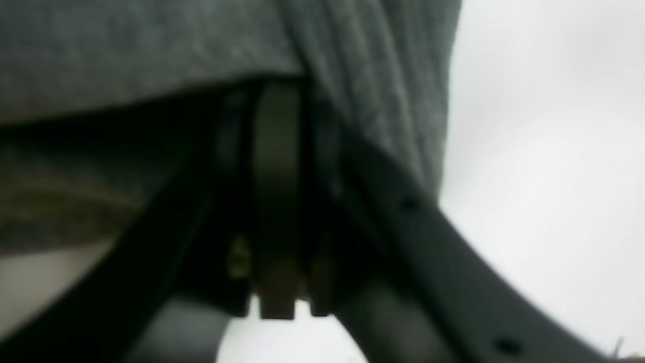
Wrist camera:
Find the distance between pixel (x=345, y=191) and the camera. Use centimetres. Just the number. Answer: 8.9
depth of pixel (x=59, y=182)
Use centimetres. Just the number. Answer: 11.9
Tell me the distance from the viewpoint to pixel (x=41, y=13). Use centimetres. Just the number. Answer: 10.1
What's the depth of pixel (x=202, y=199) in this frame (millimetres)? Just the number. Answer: 84
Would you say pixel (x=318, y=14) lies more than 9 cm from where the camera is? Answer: yep
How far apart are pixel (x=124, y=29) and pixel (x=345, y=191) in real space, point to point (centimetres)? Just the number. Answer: 5.3
